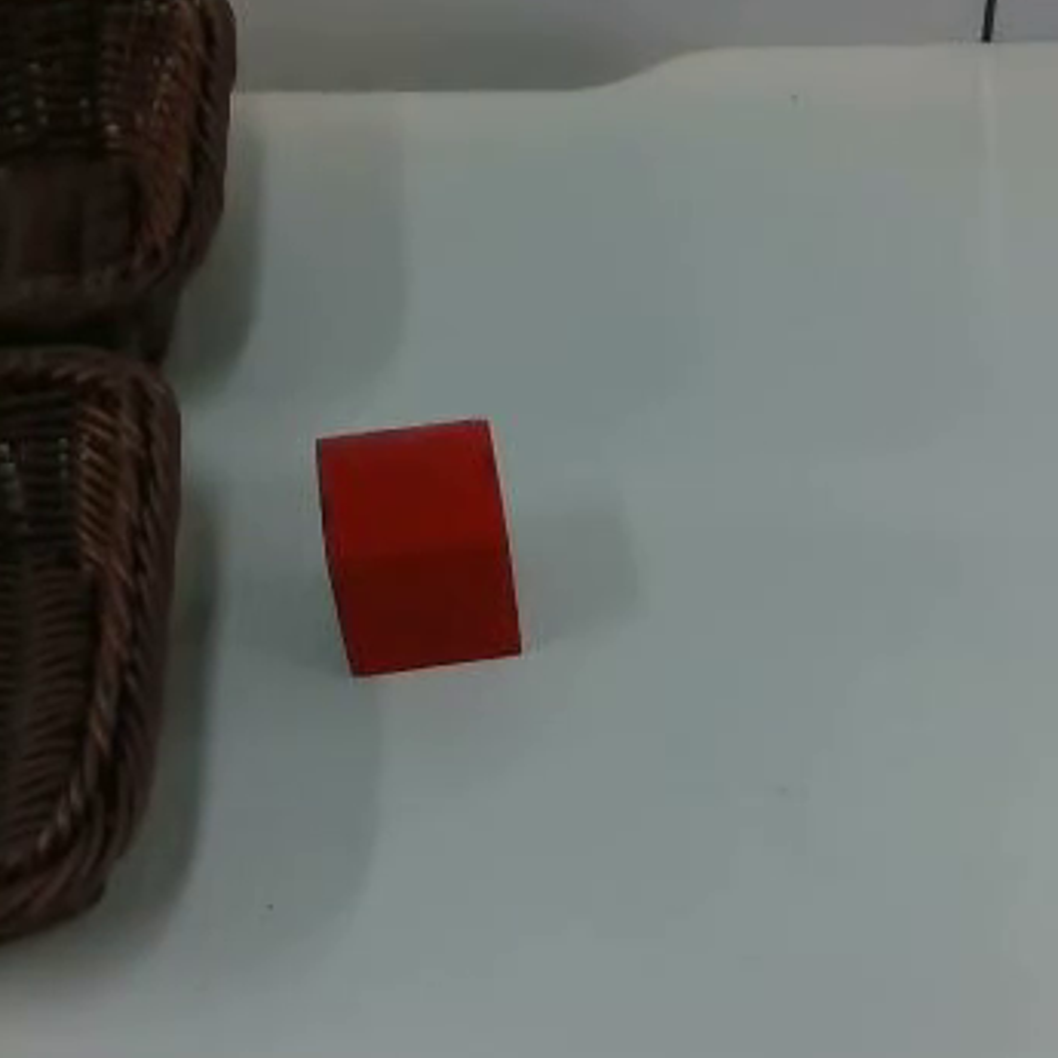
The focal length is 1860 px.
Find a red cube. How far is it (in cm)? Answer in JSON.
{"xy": [415, 547], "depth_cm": 49.3}
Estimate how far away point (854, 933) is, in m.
0.462
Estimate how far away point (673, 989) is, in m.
0.456
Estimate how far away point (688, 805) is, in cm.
49.2
